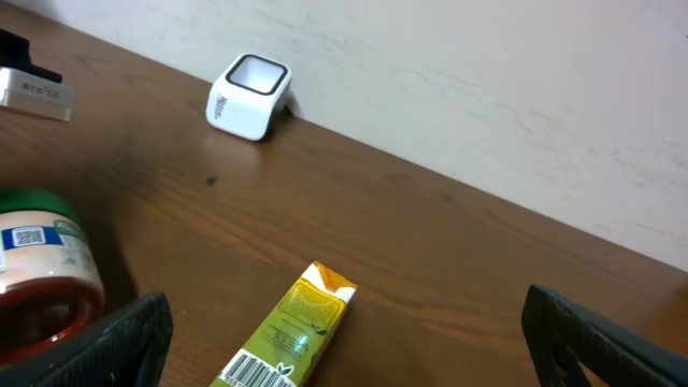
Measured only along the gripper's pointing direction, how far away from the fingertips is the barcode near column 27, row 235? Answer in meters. around 0.091m
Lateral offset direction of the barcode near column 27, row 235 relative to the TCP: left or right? left
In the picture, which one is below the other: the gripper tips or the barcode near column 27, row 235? the gripper tips
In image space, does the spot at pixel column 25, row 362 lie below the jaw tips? yes
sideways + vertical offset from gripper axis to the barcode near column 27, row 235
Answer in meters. 0.174m to the left, then 0.030m down
